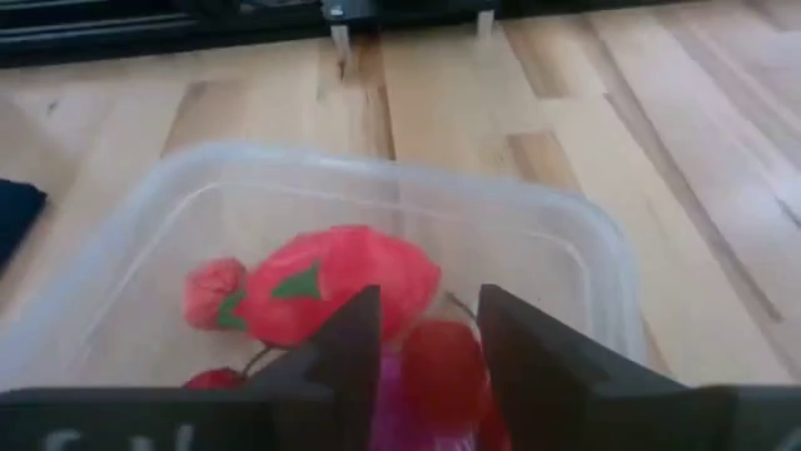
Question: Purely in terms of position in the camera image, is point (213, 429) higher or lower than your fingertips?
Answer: lower

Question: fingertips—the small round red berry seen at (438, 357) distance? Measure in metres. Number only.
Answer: 0.016

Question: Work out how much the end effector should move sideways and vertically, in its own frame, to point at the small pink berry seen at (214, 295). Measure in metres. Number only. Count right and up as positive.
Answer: -0.081, -0.023

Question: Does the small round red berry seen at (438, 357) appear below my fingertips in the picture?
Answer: yes

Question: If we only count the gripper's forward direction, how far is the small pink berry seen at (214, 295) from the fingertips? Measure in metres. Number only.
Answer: 0.042

